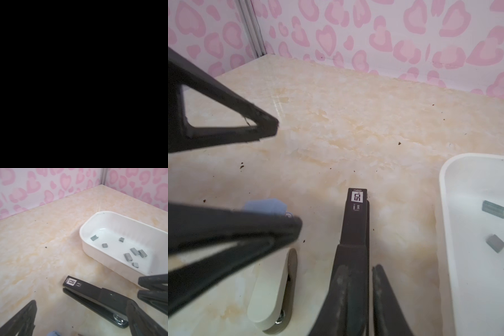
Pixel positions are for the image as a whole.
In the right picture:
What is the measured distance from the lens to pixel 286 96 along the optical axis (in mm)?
474

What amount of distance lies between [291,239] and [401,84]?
19.06 inches

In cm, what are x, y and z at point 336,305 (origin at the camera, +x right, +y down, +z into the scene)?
(0.1, 4.6, 6.8)

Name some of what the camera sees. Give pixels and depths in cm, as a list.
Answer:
- black stapler [355,221]: 18.6 cm
- white stapler [271,297]: 16.3 cm

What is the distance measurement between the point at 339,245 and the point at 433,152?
23.0cm

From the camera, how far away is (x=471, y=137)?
0.316 m

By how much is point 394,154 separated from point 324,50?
1.532 ft

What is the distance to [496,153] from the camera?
28.6 centimetres

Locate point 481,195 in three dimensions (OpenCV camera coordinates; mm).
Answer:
(193, 34, 227)

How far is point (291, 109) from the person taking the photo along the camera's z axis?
43.3 cm

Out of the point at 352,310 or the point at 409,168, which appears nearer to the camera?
the point at 352,310

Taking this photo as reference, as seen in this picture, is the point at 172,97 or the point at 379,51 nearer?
the point at 172,97

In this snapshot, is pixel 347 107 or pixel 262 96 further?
pixel 262 96

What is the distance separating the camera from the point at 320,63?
0.607 metres

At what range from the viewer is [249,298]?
198 mm

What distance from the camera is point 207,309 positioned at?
19.8 cm

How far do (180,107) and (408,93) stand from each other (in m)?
0.429

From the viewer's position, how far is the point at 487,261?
0.600ft
